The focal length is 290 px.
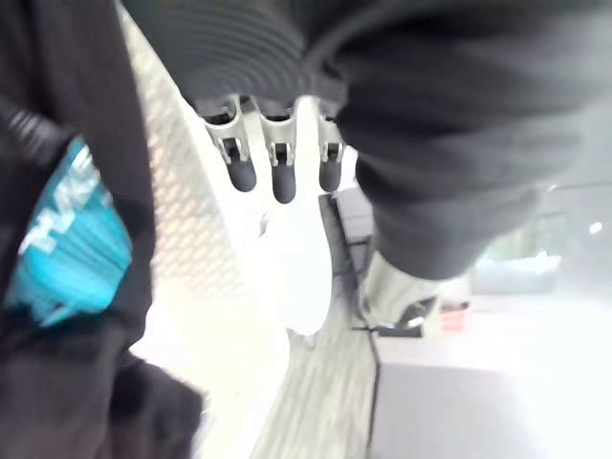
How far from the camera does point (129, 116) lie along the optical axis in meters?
0.179

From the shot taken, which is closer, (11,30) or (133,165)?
(11,30)

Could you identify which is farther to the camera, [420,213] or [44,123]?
[44,123]

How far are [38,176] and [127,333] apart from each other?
0.291ft

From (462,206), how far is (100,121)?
191 millimetres

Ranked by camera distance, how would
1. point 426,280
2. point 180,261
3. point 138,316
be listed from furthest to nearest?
1. point 180,261
2. point 138,316
3. point 426,280

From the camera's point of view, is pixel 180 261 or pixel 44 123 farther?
pixel 180 261

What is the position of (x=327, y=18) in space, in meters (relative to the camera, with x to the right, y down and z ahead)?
(0.002, -0.034, 0.045)

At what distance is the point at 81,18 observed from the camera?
0.147 metres

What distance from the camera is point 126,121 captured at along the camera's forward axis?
17.7 centimetres

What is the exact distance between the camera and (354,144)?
6.7cm

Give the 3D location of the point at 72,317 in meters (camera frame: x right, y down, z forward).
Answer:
(-0.116, 0.038, 0.138)

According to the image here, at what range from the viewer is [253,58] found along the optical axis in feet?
0.192

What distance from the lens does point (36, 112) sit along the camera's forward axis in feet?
0.447

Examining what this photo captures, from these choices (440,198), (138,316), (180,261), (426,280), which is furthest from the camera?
(180,261)

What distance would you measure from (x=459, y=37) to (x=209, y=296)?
271 millimetres

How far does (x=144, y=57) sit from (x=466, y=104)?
0.216 metres

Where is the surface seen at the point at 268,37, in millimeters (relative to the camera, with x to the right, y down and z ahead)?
(-8, -36, 52)

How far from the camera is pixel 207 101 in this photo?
103 millimetres

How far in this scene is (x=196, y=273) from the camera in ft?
0.851

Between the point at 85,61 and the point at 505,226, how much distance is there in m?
0.204

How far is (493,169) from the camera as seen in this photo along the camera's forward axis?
0.061 meters
